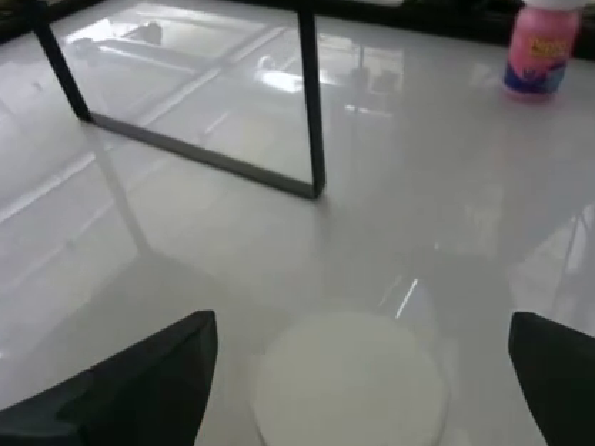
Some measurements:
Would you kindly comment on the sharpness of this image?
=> The image is somewhat soft and blurry.
The pink bottle @ (541, 47) sits on which side of the fingers, left or right? Answer in a sentence.
=> To center on the pink bottle @ (541, 47), the arm must translate right.
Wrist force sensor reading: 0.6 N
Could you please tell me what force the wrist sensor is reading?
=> It reads 0.6 N.
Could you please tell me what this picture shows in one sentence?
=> A round white object sits between two dark gripper fingers on a glossy white surface, with a black frame and a pink bottle further back.
Determine the axial distance between the fingertips and the pink bottle @ (541, 47). No need to be exact. Answer in a sentence.
=> The forward offset of the pink bottle @ (541, 47) from the gripper's fingertips along the gripper's axis is 9 in.
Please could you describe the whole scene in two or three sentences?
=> The view looks across a shiny white surface that reflects its surroundings. Two dark gripper fingers reach in from the lower corners, with a round white object between them. A black frame stands at the upper left, and a pink bottle with a colourful label is at the upper right.
